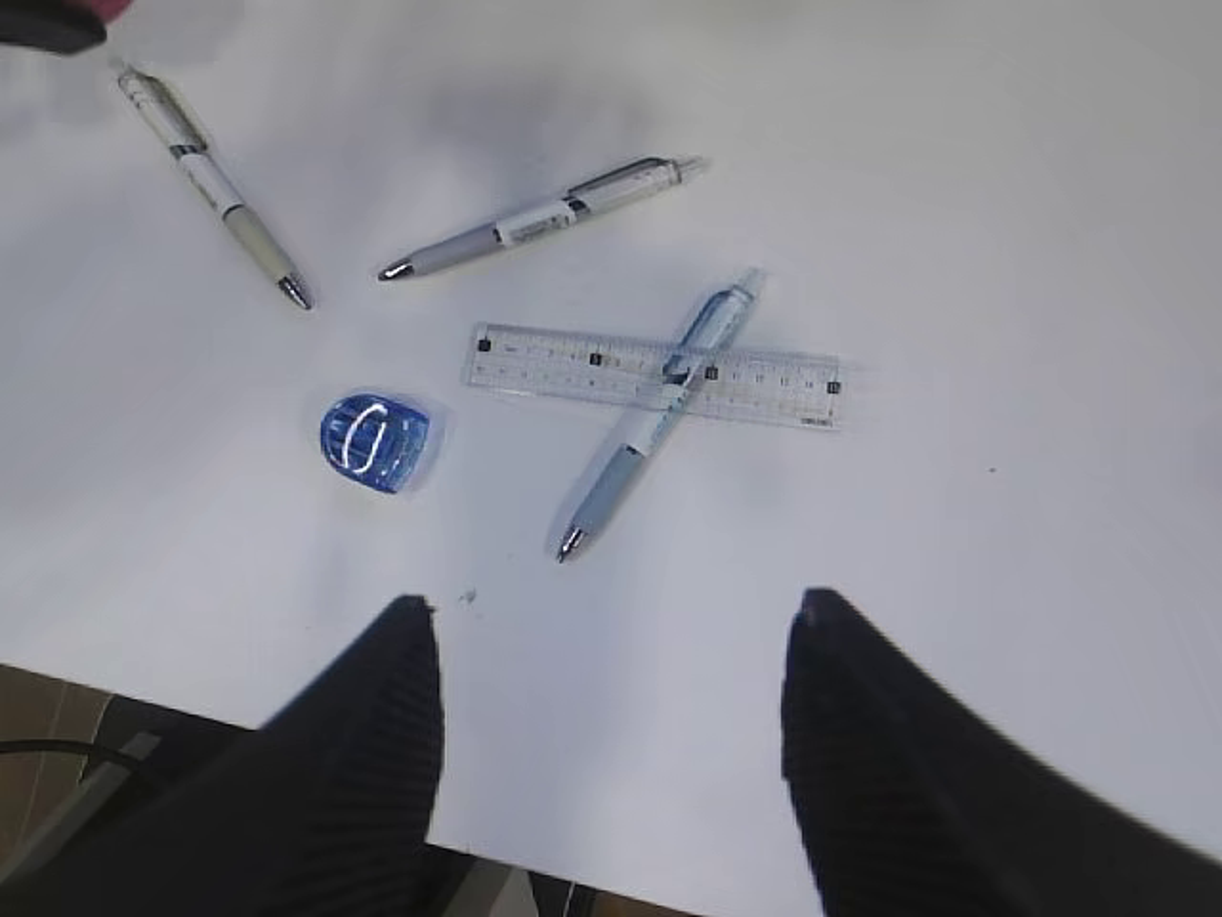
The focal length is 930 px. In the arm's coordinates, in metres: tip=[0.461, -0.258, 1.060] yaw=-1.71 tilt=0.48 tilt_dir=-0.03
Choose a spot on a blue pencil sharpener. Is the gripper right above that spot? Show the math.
Blue pencil sharpener: pixel (375, 438)
Where the gripper would land: (632, 518)
Gap right in the picture ≈ -0.105 m
Gap up in the picture ≈ 0.034 m
Picture right, in the arm's axes = (cos(yaw), sin(yaw)) = (cos(-1.71), sin(-1.71)) = (-0.139, -0.990)
Picture up, in the arm's axes = (-sin(yaw), cos(yaw)) = (0.990, -0.139)
Move = gap right * picture right + gap up * picture up = -0.105 * (-0.139, -0.990) + 0.034 * (0.990, -0.139) = (0.048, 0.099) m
New position = tip + move = (0.461, -0.258) + (0.048, 0.099) = (0.509, -0.159) m
Length of the move = sqrt(0.048^2 + 0.099^2) = 0.110 m
Lined up (within 0.02 m)? 0.110 >= 0.02, so no
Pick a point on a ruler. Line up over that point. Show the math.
Ruler: pixel (757, 386)
Where the gripper would land: (632, 518)
Gap right in the picture ≈ 0.053 m
Gap up in the picture ≈ 0.055 m
Picture right, in the arm's axes = (cos(yaw), sin(yaw)) = (cos(-1.71), sin(-1.71)) = (-0.139, -0.990)
Picture up, in the arm's axes = (-sin(yaw), cos(yaw)) = (0.990, -0.139)
Move = gap right * picture right + gap up * picture up = 0.053 * (-0.139, -0.990) + 0.055 * (0.990, -0.139) = (0.047, -0.060) m
New position = tip + move = (0.461, -0.258) + (0.047, -0.060) = (0.508, -0.318) m
Length of the move = sqrt(0.047^2 + (-0.060)^2) = 0.076 m
Already lined up (within 0.02 m)? 0.076 >= 0.02, so no
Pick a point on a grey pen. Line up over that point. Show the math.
Grey pen: pixel (642, 180)
Where the gripper would land: (632, 518)
Gap right in the picture ≈ 0.006 m
Gap up in the picture ≈ 0.145 m
Picture right, in the arm's axes = (cos(yaw), sin(yaw)) = (cos(-1.71), sin(-1.71)) = (-0.139, -0.990)
Picture up, in the arm's axes = (-sin(yaw), cos(yaw)) = (0.990, -0.139)
Move = gap right * picture right + gap up * picture up = 0.006 * (-0.139, -0.990) + 0.145 * (0.990, -0.139) = (0.143, -0.026) m
New position = tip + move = (0.461, -0.258) + (0.143, -0.026) = (0.604, -0.284) m
Length of the move = sqrt(0.143^2 + (-0.026)^2) = 0.145 m
Already lined up (within 0.02 m)? 0.145 >= 0.02, so no
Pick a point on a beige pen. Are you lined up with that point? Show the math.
Beige pen: pixel (146, 90)
Where the gripper would land: (632, 518)
Gap right in the picture ≈ -0.215 m
Gap up in the picture ≈ 0.191 m
Picture right, in the arm's axes = (cos(yaw), sin(yaw)) = (cos(-1.71), sin(-1.71)) = (-0.139, -0.990)
Picture up, in the arm's axes = (-sin(yaw), cos(yaw)) = (0.990, -0.139)
Move = gap right * picture right + gap up * picture up = -0.215 * (-0.139, -0.990) + 0.191 * (0.990, -0.139) = (0.219, 0.186) m
New position = tip + move = (0.461, -0.258) + (0.219, 0.186) = (0.680, -0.072) m
Length of the move = sqrt(0.219^2 + 0.186^2) = 0.287 m
Lined up (within 0.02 m)? 0.287 >= 0.02, so no
